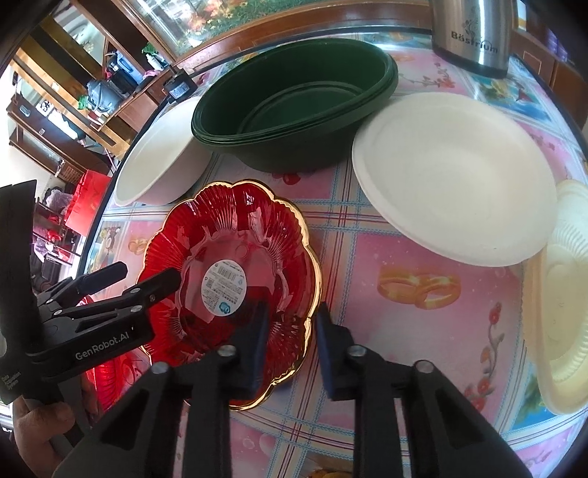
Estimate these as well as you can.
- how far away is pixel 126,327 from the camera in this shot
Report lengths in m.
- Roughly 0.084 metres
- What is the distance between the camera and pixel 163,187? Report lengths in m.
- Roughly 0.176 metres
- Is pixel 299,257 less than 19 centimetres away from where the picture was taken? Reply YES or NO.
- YES
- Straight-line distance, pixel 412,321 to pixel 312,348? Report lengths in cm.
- Roughly 6.2 centimetres
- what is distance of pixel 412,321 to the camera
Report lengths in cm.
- Roughly 11.2 centimetres
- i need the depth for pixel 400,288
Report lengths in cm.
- Roughly 12.1 centimetres
